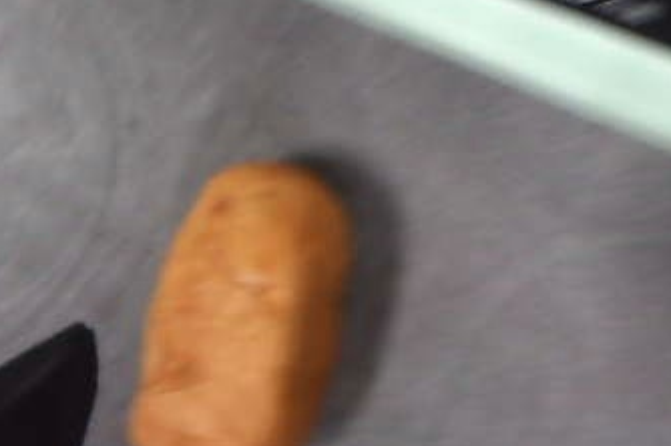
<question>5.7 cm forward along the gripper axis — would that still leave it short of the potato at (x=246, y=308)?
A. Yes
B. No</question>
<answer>A</answer>
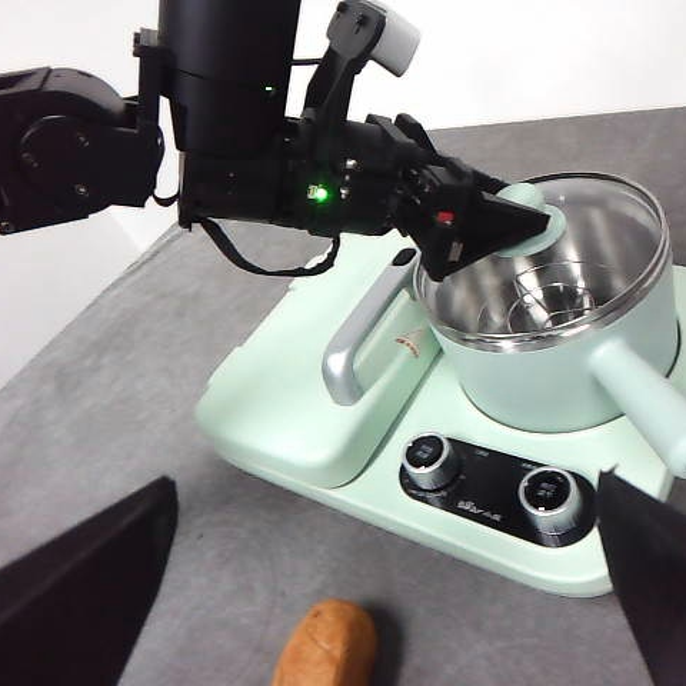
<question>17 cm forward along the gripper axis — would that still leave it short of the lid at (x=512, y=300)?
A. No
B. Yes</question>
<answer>B</answer>
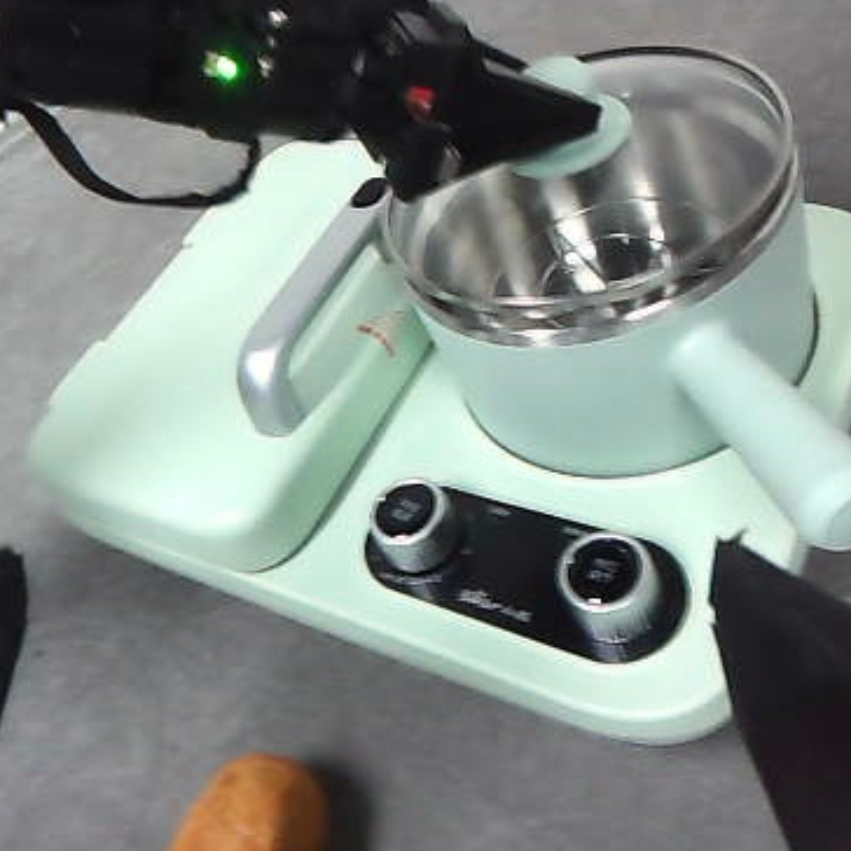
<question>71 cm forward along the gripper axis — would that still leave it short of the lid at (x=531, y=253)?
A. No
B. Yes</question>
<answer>A</answer>
